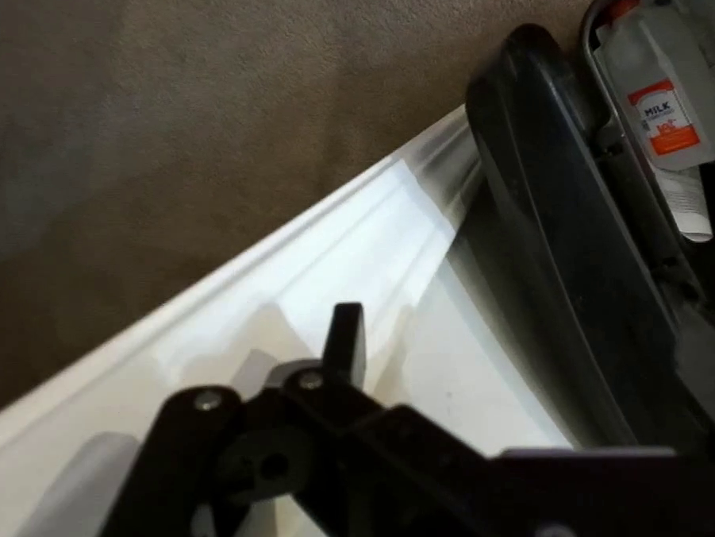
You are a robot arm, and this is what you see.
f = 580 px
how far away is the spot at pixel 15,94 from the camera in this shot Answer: 142.7 centimeters.
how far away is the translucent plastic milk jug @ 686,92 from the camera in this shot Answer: 75.2 centimeters.
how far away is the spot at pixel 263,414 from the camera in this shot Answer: 11.4 centimeters.
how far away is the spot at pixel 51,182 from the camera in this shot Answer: 149.1 centimeters.
